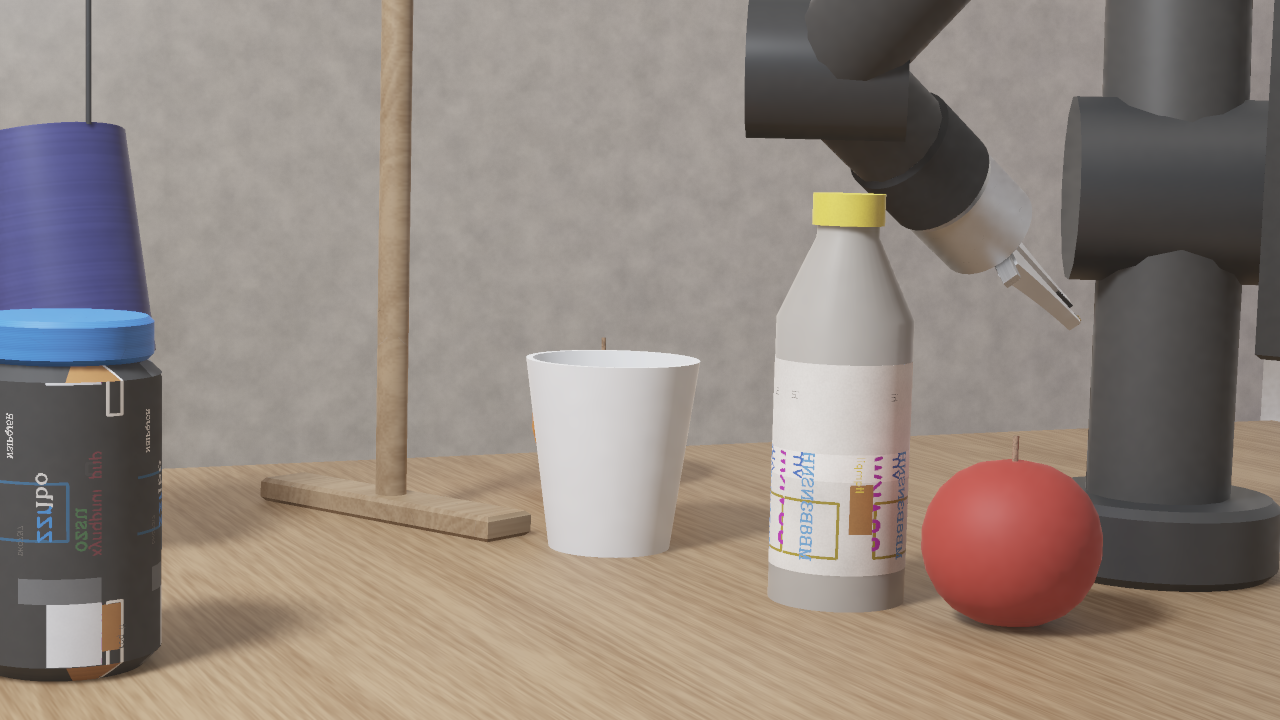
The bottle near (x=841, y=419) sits 84.8 centimeters from the camera.
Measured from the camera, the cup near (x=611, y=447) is 94.4 centimeters away.
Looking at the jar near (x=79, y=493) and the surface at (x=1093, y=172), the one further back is the surface at (x=1093, y=172).
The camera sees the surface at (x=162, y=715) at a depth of 68.0 centimeters.
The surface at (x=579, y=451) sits 94.8 centimeters from the camera.
